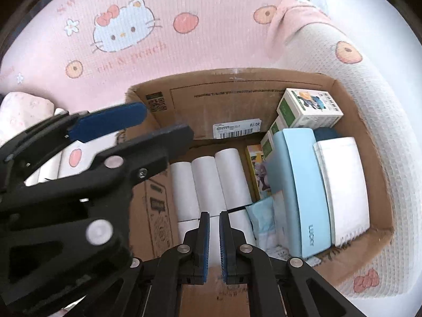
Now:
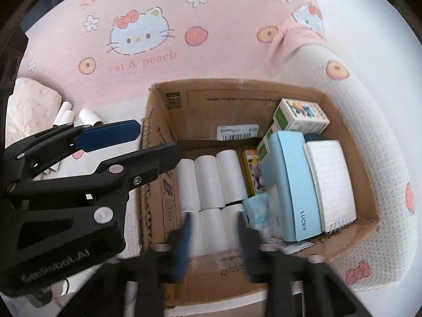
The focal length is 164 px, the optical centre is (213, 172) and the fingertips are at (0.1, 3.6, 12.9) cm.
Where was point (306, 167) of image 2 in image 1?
[317, 171]
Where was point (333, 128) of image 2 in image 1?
[347, 121]
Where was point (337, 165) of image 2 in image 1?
[352, 168]
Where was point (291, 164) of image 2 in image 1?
[298, 167]
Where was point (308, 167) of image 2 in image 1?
[319, 171]
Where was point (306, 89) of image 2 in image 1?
[314, 76]
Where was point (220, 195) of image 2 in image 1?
[221, 201]
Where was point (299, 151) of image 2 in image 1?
[308, 152]
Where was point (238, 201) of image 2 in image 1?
[241, 207]
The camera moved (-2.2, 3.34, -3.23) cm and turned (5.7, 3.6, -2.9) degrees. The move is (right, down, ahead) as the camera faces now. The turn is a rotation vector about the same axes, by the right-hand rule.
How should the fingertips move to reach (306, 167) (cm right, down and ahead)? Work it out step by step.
In image 1: (317, 171)
Lens distortion: too large to triangulate
Depth ≈ 19.9 cm
Right of the camera ≈ 12.9 cm
Down from the camera ≈ -0.7 cm
From the fingertips = (right, down, depth) - fingertips = (12.9, -0.7, 19.9) - (0.1, 3.6, 12.9) = (12.8, -4.3, 7.0) cm
Between the fingers? no
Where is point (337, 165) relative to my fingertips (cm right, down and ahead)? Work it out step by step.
In image 1: (352, 168)
Lens distortion: too large to triangulate
Depth ≈ 18.9 cm
Right of the camera ≈ 18.3 cm
Down from the camera ≈ -1.0 cm
From the fingertips = (right, down, depth) - fingertips = (18.3, -1.0, 18.9) - (0.1, 3.6, 12.9) = (18.2, -4.6, 6.0) cm
Between the fingers? no
